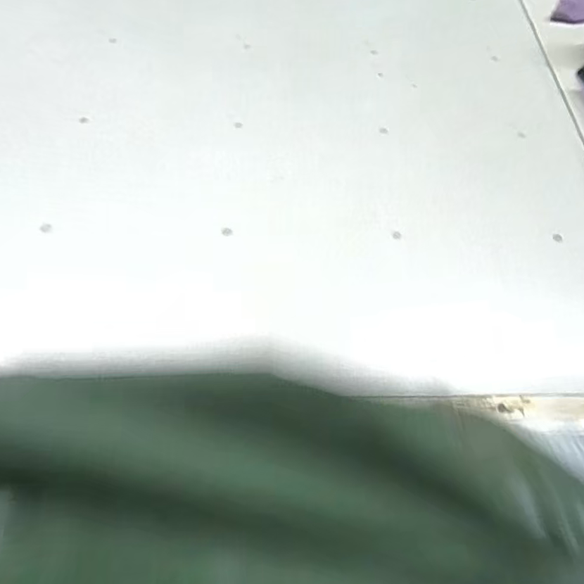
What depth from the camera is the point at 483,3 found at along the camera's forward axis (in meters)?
1.05

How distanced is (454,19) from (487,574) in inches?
45.08

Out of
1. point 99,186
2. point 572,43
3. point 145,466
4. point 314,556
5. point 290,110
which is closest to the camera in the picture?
point 314,556

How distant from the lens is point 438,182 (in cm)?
79.4

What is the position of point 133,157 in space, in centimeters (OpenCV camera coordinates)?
(-24.5, -21.1, 81.2)

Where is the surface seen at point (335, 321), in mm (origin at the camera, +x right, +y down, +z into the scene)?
(59, 38, 698)

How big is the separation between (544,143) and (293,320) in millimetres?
532

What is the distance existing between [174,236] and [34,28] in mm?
567

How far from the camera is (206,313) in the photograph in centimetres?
67.3

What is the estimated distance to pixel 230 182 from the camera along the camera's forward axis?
0.79 m

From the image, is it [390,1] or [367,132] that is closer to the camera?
[367,132]

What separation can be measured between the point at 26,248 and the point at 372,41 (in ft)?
2.36

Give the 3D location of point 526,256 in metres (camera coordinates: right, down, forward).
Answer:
(0.343, -0.052, 0.730)

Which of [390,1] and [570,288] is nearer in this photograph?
[570,288]

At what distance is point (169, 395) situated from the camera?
16.1 cm

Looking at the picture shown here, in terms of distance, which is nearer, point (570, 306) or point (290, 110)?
point (570, 306)

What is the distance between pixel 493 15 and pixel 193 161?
0.72 metres

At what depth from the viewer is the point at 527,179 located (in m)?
0.79

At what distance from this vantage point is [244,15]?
1.02m

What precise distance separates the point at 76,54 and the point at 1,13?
19.5 cm

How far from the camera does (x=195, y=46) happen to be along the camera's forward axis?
95.3cm

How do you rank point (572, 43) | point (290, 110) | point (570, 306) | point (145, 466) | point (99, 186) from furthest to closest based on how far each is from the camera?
point (572, 43) > point (290, 110) > point (99, 186) > point (570, 306) > point (145, 466)

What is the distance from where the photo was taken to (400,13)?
104.0cm
